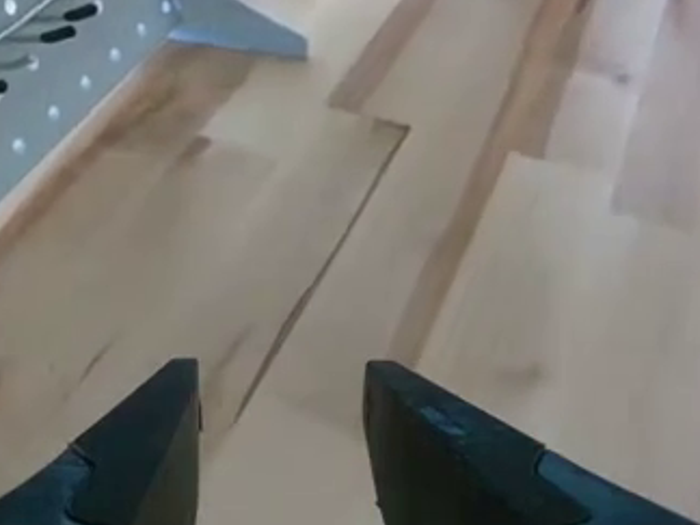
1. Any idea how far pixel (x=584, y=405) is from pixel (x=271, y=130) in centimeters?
17.6
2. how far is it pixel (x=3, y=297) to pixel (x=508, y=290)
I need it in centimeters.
18.9
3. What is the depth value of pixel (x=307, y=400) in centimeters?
23.0
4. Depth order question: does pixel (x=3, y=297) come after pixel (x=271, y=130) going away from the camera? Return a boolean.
False
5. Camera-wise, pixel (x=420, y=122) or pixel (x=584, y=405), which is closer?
pixel (x=584, y=405)
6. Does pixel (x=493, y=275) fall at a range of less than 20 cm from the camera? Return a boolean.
False
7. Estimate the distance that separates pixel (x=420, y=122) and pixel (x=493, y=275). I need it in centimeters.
9.5
